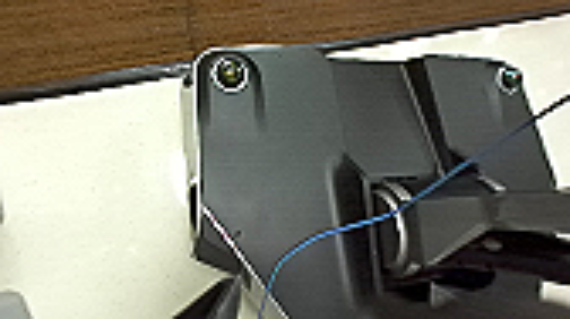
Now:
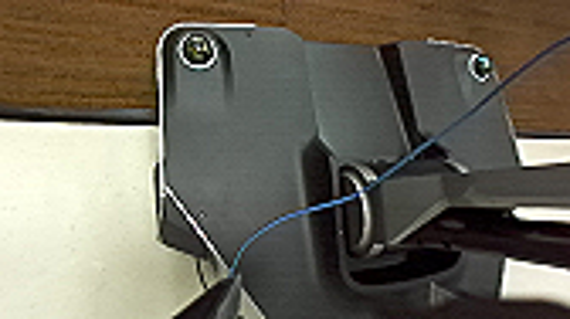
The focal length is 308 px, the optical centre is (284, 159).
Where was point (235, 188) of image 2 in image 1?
[269, 206]
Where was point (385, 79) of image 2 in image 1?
[412, 96]
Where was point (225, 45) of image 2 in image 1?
[256, 68]
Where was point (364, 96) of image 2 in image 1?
[391, 112]
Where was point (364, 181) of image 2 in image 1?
[398, 201]
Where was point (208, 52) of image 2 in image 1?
[240, 75]
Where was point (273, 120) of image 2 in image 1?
[303, 139]
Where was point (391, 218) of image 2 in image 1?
[429, 239]
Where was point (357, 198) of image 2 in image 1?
[392, 218]
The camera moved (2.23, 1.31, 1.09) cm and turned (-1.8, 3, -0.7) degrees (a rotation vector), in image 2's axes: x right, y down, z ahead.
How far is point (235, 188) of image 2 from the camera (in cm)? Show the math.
In image 1: (269, 206)
Lens distortion: small
With the camera's turn undone = (269, 206) rotated by (1.8, -3, 0.7) degrees = (252, 196)
Disparity in x = 252 − 235 = 17 px
Pixels from centre = 252 − 284 = -32 px
Depth = (focal length × move right − pixels from centre × move ahead) ÷ disparity = (308 × 2.23 − (-32) × 1.09) ÷ 17 = (686.84 − (-34.88)) ÷ 17 = 721.72 ÷ 17 = 42.5 cm
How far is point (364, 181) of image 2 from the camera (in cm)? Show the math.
In image 1: (398, 201)
Lens distortion: small
With the camera's turn undone = (398, 201) rotated by (1.8, -3, 0.7) degrees = (379, 192)
Disparity in x = 379 − 364 = 15 px
Pixels from centre = 379 − 284 = 95 px
Depth = (focal length × move right − pixels from centre × move ahead) ÷ disparity = (308 × 2.23 − 95 × 1.09) ÷ 15 = (686.84 − 103.55) ÷ 15 = 583.29 ÷ 15 = 38.9 cm
